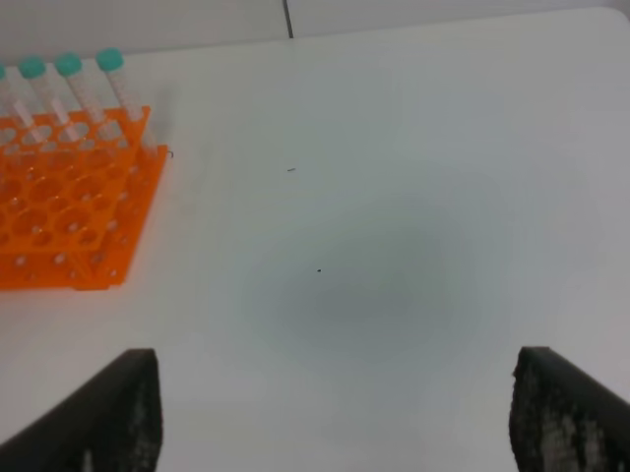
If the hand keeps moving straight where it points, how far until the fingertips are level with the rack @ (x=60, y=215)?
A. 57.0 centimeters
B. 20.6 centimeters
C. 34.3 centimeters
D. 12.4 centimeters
C. 34.3 centimeters
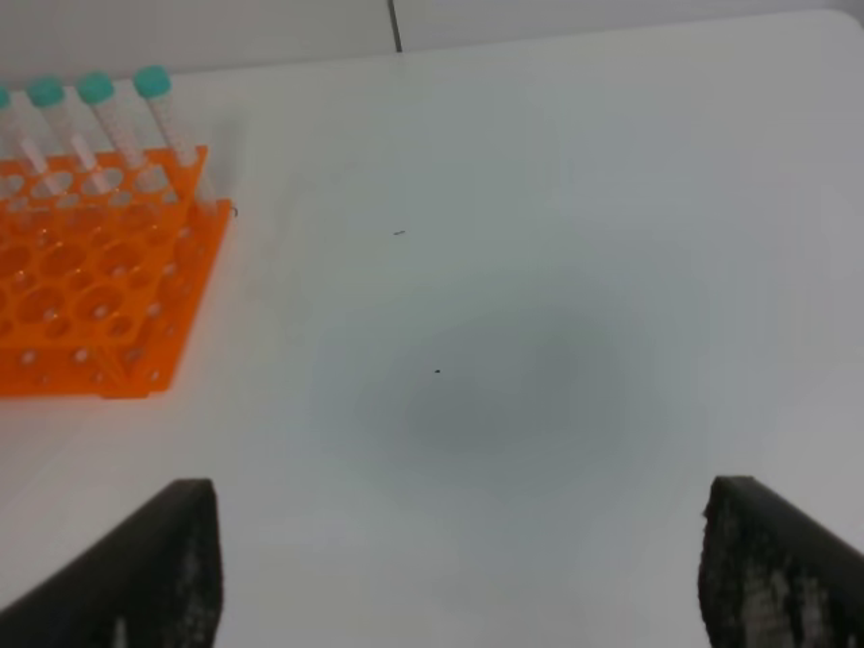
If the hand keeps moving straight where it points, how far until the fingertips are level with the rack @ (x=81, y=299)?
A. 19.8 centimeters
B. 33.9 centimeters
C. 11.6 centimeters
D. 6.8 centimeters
B. 33.9 centimeters
